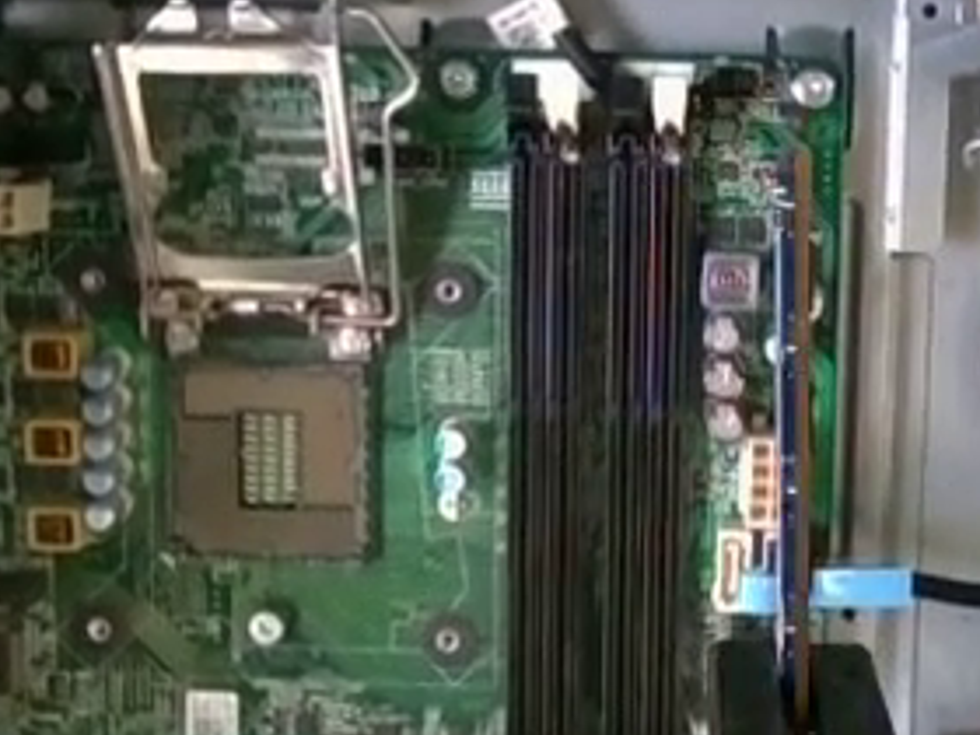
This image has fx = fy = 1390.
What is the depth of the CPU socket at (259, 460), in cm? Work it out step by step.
Actual size ≈ 4.1 cm
Edge pixels: (176, 460), (369, 460)
Size in the image = 369 − 176 = 193 px
Distance = focal length × actual size ÷ size in the image = 1390 × 4.1 ÷ 193 = 29.5 cm
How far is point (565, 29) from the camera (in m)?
0.279
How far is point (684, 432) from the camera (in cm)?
28.3
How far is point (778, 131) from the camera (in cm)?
28.3
